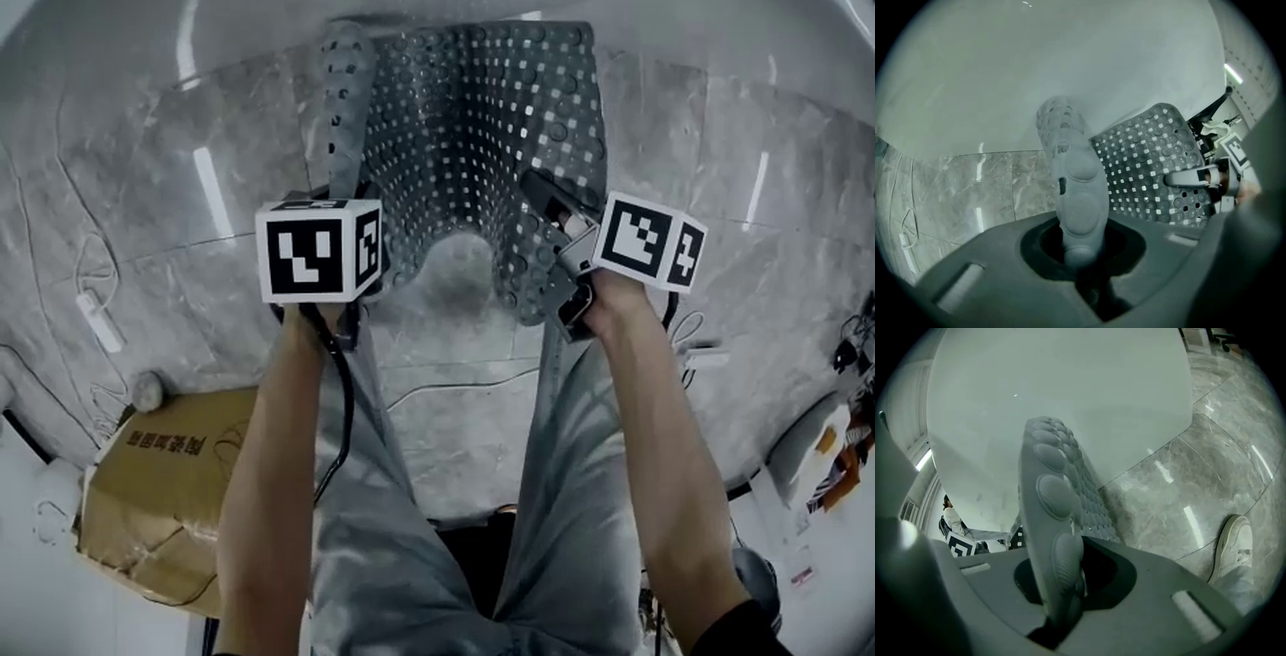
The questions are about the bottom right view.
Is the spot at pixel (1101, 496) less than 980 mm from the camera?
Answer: yes
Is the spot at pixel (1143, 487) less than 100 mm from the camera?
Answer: no
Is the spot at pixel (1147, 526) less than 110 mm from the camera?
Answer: no
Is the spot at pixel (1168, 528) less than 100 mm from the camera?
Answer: no
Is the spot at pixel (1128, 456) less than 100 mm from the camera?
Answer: no
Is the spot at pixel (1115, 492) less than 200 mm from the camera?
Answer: no
